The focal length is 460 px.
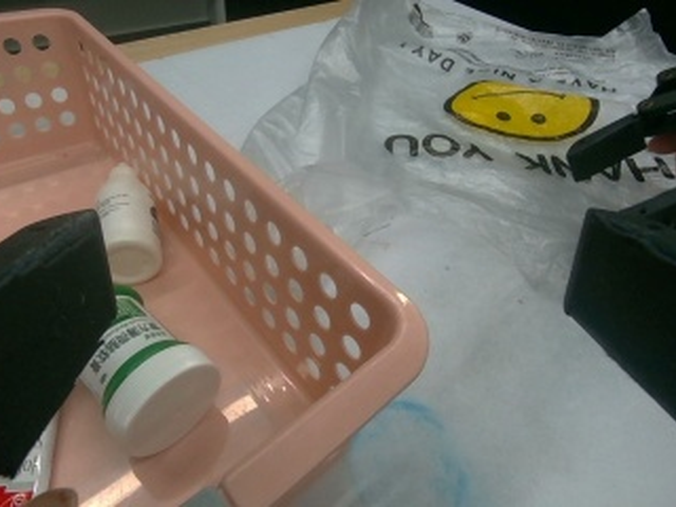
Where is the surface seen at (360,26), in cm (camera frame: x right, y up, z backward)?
(2.2, 23.2, -46.8)

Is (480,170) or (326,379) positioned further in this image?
(480,170)

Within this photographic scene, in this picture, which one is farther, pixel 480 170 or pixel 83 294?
pixel 480 170

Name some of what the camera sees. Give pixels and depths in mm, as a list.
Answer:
- basket wall (313, 275): 152 mm
- smaller white bottle (127, 216): 212 mm
- green label (136, 341): 157 mm

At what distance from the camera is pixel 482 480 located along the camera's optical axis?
0.18 metres

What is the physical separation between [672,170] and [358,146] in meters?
0.24

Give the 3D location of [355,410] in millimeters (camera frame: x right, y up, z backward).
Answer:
(4, -35, -103)

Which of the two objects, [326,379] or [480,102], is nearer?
[326,379]

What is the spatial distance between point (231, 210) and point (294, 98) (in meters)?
0.23

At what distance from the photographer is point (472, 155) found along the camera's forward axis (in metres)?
0.34

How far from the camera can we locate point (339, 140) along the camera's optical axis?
338 millimetres

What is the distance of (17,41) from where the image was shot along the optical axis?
0.25m

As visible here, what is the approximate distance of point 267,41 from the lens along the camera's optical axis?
1.538 ft

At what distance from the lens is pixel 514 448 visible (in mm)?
187

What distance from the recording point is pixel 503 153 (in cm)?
34.6

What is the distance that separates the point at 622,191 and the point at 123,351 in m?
0.33

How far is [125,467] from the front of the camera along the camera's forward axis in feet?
0.54

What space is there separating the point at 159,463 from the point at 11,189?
0.20 m
